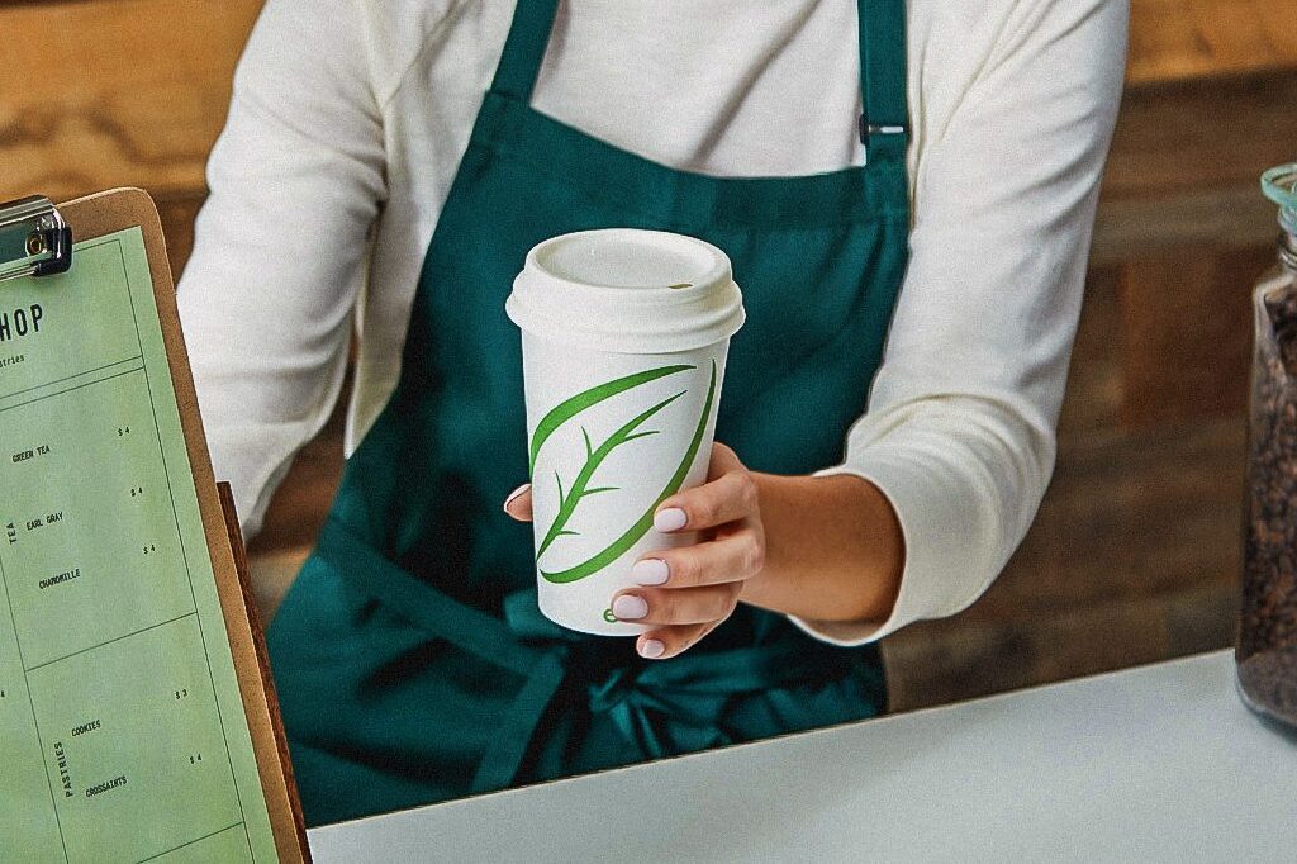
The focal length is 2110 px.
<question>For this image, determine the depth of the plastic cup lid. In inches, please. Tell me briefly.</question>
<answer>Looks like 31 inches.</answer>
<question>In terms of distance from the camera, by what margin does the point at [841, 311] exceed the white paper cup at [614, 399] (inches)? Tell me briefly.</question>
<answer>About 13 inches further away.</answer>
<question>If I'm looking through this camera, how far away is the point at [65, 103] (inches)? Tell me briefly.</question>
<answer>40 inches, roughly.</answer>
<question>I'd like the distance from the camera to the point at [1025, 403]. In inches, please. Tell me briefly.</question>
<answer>About 44 inches.</answer>
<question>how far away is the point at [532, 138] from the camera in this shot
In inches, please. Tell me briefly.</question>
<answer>Somewhere near 43 inches.</answer>
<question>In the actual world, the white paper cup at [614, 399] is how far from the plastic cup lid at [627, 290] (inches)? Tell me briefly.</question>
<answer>The distance is about 2 inches.</answer>
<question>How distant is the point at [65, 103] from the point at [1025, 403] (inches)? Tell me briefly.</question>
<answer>Roughly 20 inches in a straight line.</answer>
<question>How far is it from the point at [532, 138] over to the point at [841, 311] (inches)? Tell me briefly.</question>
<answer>8 inches</answer>
